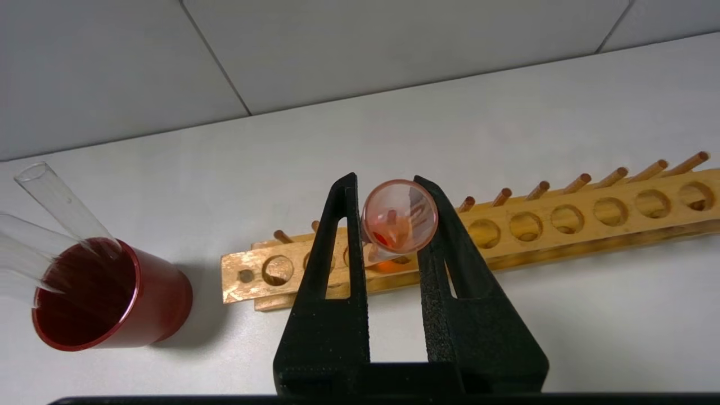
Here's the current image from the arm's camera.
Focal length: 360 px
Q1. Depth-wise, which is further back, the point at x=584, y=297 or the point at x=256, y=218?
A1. My answer is the point at x=256, y=218.

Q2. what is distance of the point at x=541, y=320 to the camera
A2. 12.4 inches from the camera.

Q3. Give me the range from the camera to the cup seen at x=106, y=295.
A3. That's 12.2 inches.

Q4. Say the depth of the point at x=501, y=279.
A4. Depth: 13.1 inches.

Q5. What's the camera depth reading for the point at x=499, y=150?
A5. That's 15.1 inches.

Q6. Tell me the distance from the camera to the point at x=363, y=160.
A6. Approximately 15.5 inches.

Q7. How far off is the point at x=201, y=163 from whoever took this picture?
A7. I'd estimate 16.2 inches.

